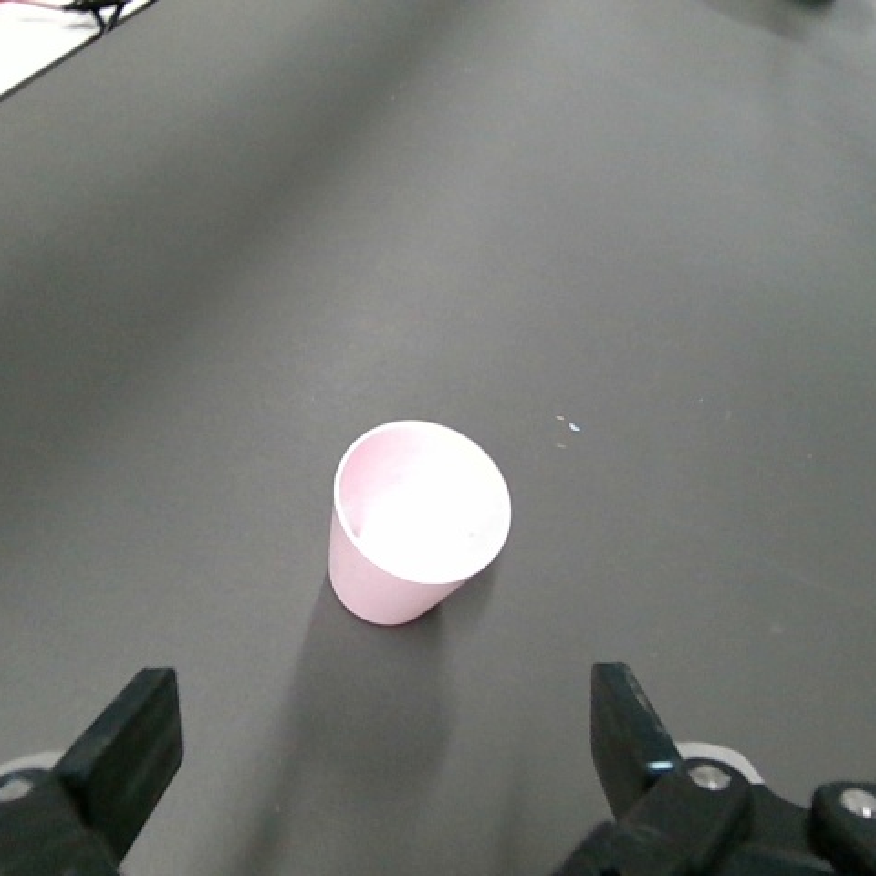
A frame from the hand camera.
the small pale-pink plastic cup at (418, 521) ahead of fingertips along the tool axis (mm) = 191
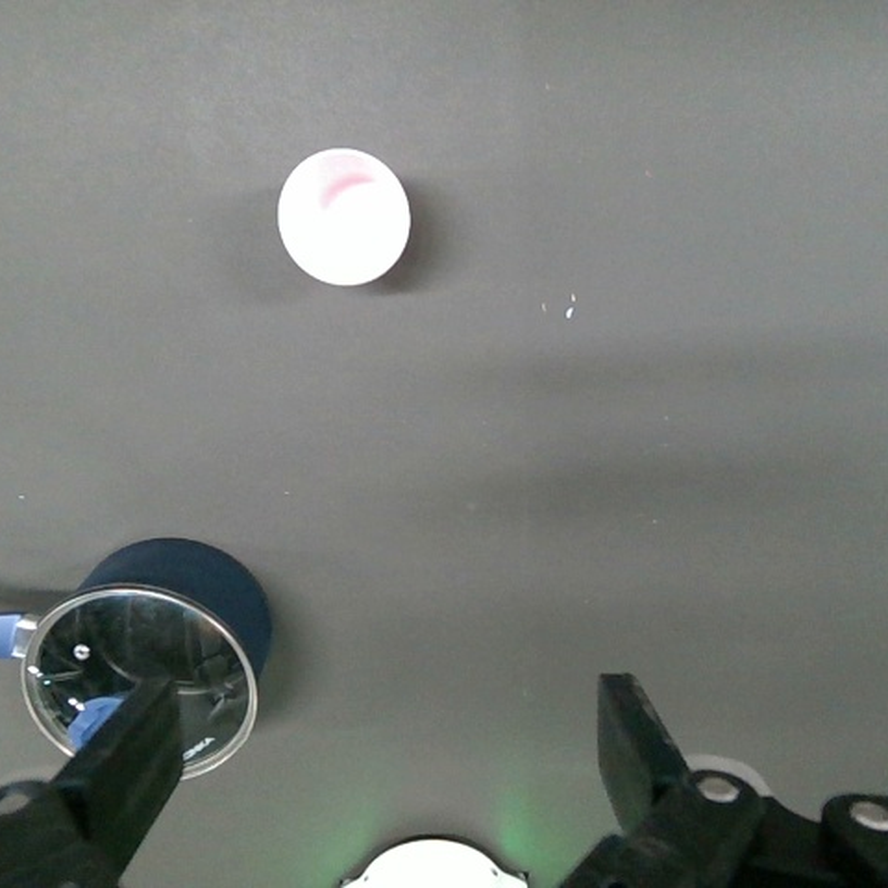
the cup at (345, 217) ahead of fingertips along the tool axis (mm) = 317
